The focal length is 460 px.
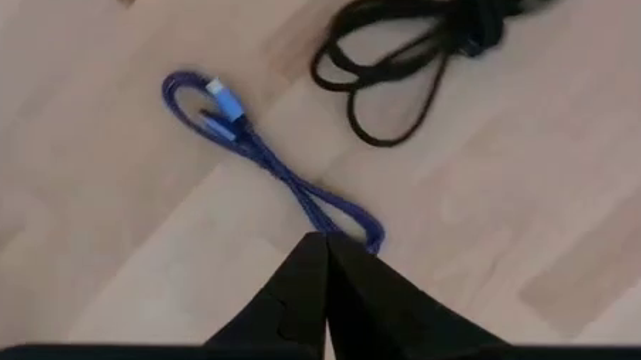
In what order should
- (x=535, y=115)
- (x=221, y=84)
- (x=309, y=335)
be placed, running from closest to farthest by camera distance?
1. (x=309, y=335)
2. (x=221, y=84)
3. (x=535, y=115)

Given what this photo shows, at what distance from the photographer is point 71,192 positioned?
25.7 cm

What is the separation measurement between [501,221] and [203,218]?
0.177m

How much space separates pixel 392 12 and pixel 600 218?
0.577 feet

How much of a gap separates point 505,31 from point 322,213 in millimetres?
135

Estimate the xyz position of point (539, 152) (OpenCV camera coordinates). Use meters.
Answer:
(0.126, -0.016, 0.278)

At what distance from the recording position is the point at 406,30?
257mm

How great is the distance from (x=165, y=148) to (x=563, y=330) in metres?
0.269

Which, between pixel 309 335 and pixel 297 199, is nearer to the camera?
pixel 309 335

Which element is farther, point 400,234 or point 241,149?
point 400,234

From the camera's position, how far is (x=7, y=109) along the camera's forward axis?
0.802 feet

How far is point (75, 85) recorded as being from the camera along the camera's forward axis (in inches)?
9.68

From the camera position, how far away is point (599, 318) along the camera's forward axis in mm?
304

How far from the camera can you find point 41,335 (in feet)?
0.890

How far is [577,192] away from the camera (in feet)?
0.936

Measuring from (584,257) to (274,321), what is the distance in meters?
0.285

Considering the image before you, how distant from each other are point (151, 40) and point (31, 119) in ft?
0.273

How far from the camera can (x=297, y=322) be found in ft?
0.208

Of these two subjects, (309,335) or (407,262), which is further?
(407,262)

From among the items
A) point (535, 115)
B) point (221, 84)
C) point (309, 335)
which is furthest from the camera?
point (535, 115)

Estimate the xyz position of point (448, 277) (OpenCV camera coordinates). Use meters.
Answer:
(0.077, 0.059, 0.289)

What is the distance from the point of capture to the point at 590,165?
0.283m

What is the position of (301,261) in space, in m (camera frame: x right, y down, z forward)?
(-0.004, 0.015, 0.087)
